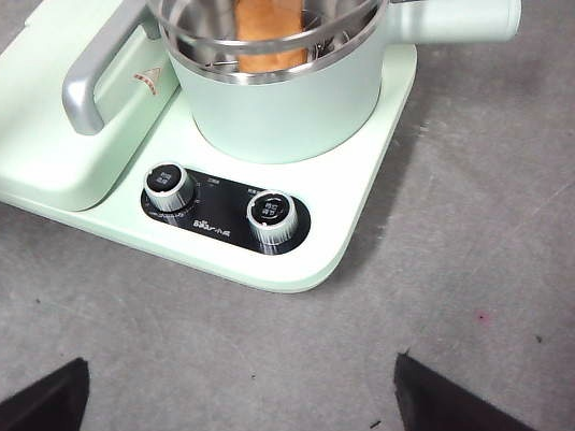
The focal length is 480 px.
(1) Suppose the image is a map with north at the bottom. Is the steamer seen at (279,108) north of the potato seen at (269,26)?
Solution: yes
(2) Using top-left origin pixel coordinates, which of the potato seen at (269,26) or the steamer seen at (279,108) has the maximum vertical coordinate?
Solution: the steamer
